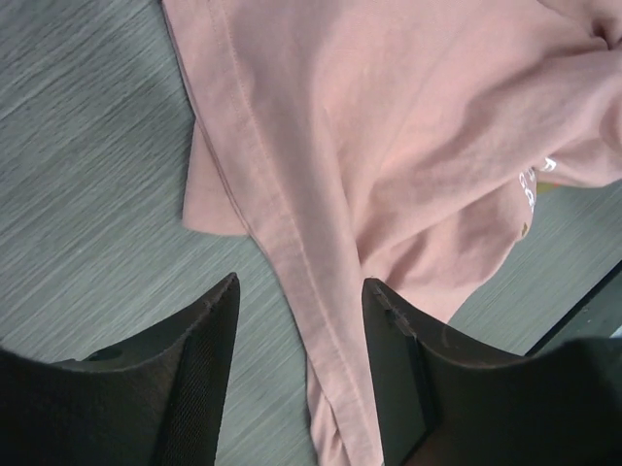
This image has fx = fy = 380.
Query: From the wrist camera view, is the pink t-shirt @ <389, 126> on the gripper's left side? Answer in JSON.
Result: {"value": false}
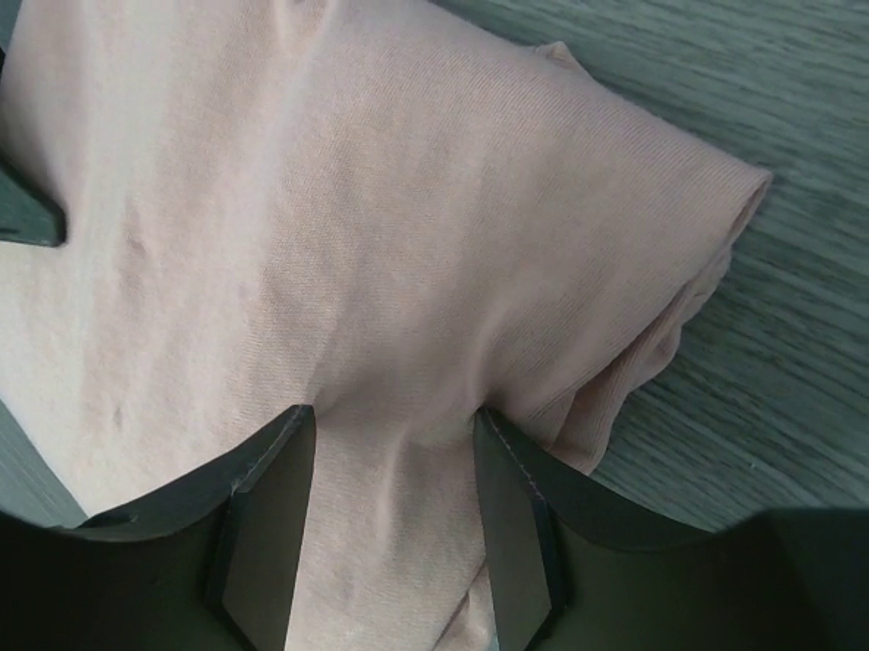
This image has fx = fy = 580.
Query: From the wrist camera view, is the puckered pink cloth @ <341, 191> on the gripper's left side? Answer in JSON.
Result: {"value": true}
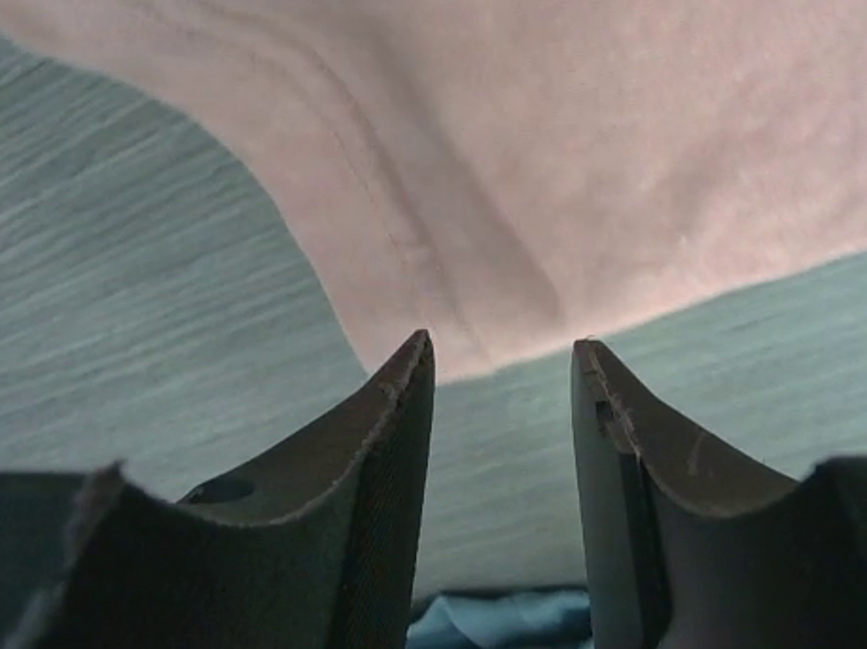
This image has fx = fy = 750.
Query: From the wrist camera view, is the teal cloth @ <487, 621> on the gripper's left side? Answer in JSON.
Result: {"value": true}
